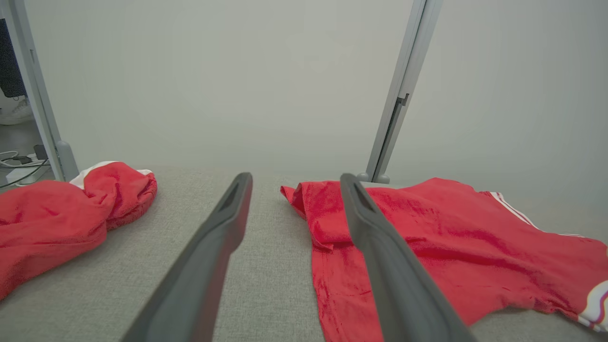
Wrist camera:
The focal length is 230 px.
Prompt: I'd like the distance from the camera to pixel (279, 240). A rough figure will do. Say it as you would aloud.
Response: twenty-eight centimetres

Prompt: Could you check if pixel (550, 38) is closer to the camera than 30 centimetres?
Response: nope

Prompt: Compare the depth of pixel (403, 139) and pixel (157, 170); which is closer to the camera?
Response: pixel (157, 170)

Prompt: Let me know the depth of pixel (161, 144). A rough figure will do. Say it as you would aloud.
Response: seventy-one centimetres

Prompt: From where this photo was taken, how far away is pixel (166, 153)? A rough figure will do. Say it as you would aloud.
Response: seventy-two centimetres

